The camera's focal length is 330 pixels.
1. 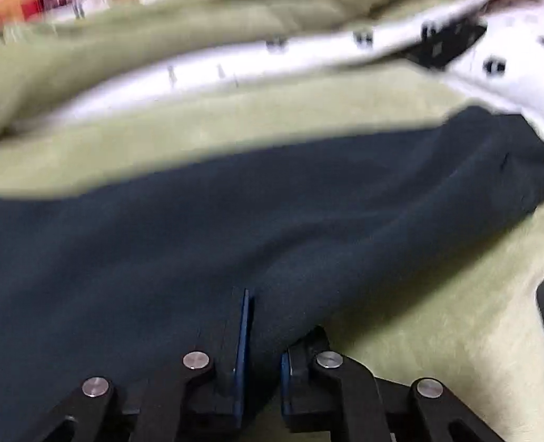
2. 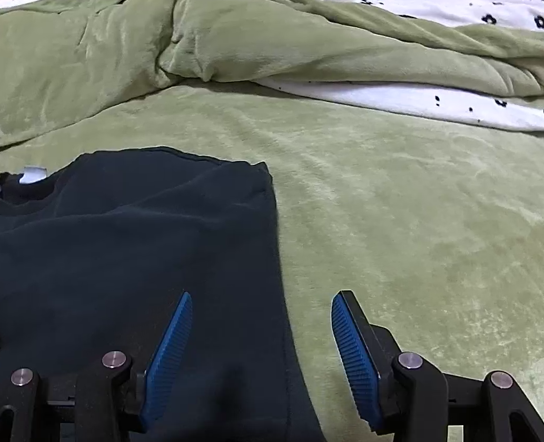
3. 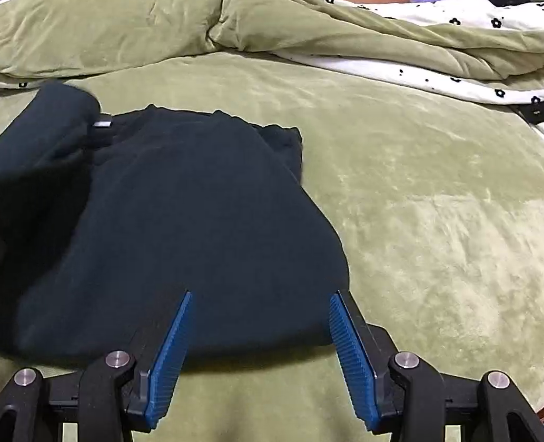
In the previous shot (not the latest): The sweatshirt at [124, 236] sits 22.9 centimetres from the camera.
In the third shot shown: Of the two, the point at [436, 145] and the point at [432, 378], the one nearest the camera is the point at [432, 378].
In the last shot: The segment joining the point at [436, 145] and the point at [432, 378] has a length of 40.2 centimetres.
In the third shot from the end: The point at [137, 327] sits 12.9 centimetres from the camera.
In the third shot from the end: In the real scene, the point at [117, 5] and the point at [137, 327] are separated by 45.0 centimetres, point to point.
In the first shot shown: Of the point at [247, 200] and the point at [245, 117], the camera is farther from the point at [245, 117].
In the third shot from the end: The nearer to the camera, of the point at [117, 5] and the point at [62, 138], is the point at [62, 138].
